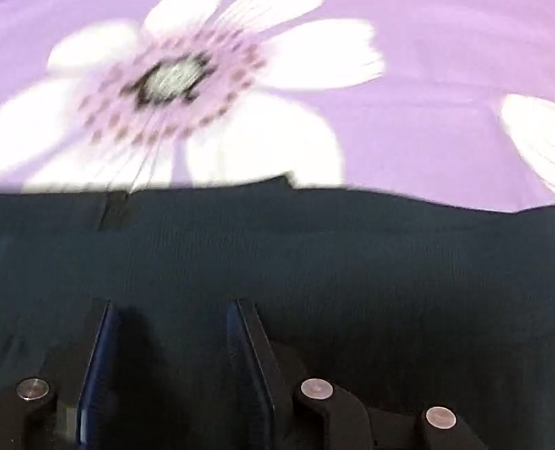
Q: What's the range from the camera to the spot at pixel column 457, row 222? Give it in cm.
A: 15.0 centimetres.
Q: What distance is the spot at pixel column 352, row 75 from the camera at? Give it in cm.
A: 22.4 centimetres.
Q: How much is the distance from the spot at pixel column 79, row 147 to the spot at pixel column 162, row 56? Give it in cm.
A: 8.6 centimetres.
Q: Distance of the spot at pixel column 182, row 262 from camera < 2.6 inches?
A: Nope.
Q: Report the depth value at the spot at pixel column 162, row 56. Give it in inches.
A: 9.7 inches.
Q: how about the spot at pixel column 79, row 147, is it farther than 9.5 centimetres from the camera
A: Yep.
